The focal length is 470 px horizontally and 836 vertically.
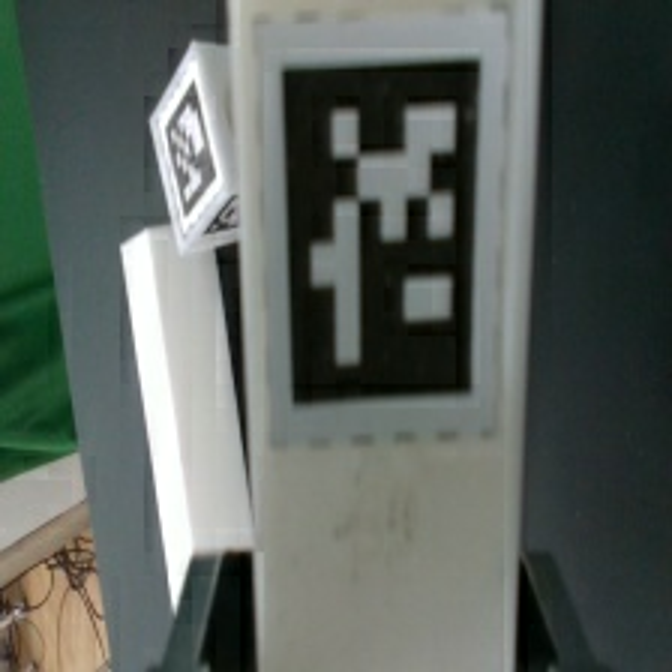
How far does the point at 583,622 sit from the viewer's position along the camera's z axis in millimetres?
129

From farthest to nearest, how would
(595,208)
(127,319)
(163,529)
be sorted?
(127,319)
(163,529)
(595,208)

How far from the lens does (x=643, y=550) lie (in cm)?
11.8

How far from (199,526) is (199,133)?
0.09 metres

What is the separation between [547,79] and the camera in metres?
0.12

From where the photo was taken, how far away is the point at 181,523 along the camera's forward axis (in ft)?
0.62

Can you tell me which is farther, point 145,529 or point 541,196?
point 145,529

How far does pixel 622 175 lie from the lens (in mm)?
112

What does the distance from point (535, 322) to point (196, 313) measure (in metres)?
0.13

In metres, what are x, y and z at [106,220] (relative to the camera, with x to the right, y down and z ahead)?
(-0.126, -0.033, 0.256)

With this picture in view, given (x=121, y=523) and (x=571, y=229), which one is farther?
(x=121, y=523)

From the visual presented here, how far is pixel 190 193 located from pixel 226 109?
21 millimetres

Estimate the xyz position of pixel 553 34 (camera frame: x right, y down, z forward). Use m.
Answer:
(0.052, -0.041, 0.117)

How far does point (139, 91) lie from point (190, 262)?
0.07m

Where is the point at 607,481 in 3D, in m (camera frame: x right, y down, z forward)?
(0.068, 0.022, 0.122)

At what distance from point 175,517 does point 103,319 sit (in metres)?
0.12

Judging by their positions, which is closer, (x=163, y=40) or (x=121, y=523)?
(x=163, y=40)

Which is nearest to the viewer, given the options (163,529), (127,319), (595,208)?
(595,208)

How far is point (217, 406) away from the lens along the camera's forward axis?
0.20 metres

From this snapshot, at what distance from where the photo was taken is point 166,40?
208 mm

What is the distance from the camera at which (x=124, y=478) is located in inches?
10.90

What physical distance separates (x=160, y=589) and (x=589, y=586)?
22.2cm

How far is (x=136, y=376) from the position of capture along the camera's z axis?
257mm
